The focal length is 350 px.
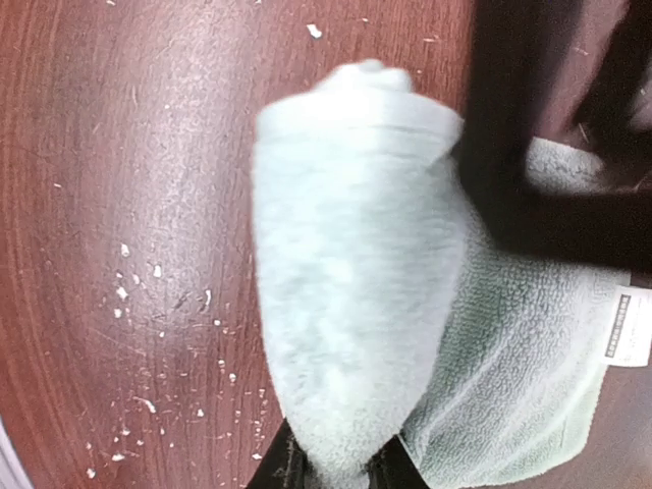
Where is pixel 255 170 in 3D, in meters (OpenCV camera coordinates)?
(-0.021, -0.020, 0.094)

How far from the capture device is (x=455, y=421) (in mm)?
105

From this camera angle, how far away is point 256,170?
0.306ft

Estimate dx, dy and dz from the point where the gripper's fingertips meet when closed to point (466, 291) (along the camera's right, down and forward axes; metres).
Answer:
(0.040, -0.039, 0.008)

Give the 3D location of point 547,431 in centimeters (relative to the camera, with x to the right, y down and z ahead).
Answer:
(9.3, 8.1, 11.3)

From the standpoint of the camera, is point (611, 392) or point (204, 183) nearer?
point (204, 183)

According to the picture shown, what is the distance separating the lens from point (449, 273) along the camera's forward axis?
9.6 cm

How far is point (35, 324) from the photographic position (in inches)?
4.04

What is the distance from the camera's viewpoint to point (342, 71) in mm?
88

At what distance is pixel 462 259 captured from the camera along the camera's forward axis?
0.10 meters

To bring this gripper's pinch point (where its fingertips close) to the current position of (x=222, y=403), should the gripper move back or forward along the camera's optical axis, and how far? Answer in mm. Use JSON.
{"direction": "forward", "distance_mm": 18}

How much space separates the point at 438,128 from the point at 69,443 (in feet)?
0.69

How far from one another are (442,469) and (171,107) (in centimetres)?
15.6

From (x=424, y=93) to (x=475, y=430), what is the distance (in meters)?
0.12

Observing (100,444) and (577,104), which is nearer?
(577,104)

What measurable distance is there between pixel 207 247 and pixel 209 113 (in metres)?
0.04

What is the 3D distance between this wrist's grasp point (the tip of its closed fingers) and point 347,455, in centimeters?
2.6

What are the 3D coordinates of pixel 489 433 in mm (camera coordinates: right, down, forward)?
(60, 72, 107)

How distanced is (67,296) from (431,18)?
15.5 cm

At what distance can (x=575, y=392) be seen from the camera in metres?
0.11

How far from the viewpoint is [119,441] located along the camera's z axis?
115 millimetres

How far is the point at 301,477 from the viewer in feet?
0.22

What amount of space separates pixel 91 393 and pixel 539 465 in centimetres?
20.0

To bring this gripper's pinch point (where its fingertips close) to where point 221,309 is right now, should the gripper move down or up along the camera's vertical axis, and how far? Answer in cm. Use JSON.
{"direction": "up", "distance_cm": 3.4}
